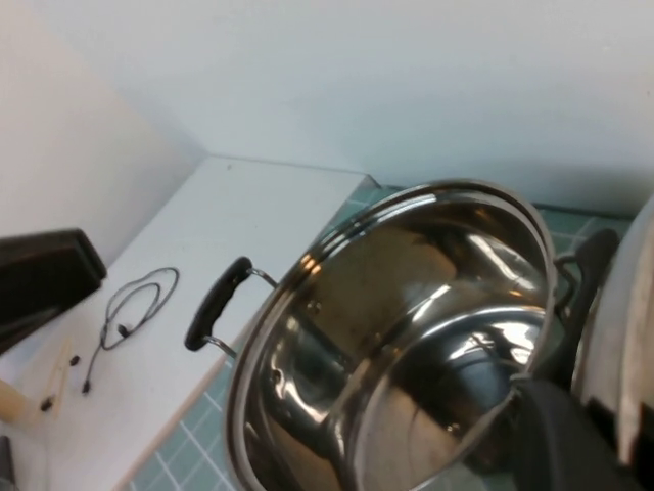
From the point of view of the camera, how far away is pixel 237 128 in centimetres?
87.5

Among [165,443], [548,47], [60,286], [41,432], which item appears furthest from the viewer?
[41,432]

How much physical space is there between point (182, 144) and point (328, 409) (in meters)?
0.79

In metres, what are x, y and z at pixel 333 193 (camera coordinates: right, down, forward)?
(0.011, -0.082, 0.779)

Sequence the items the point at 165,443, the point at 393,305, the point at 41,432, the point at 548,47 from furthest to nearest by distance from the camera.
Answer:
the point at 41,432 → the point at 165,443 → the point at 393,305 → the point at 548,47

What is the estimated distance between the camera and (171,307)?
882 millimetres

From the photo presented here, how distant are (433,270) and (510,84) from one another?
0.473 feet

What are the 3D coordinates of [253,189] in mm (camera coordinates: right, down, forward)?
(-110, -107, 955)

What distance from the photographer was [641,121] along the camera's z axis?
38.7 centimetres

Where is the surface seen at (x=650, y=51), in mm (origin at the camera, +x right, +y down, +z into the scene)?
(178, -113, 342)

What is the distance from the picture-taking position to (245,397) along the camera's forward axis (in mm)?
425

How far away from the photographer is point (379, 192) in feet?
2.33

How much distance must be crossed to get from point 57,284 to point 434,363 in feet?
1.05

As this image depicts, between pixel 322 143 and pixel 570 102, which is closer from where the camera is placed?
pixel 570 102

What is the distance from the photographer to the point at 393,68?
500mm

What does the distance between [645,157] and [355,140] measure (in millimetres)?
321

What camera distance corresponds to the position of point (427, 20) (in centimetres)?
42.8

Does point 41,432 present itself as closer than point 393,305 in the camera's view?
No

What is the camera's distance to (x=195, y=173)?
1184 millimetres

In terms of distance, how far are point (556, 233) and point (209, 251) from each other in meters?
0.55

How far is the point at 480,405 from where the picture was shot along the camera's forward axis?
0.44 meters

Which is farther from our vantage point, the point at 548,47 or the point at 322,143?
the point at 322,143

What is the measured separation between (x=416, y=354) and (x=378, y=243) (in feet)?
0.30
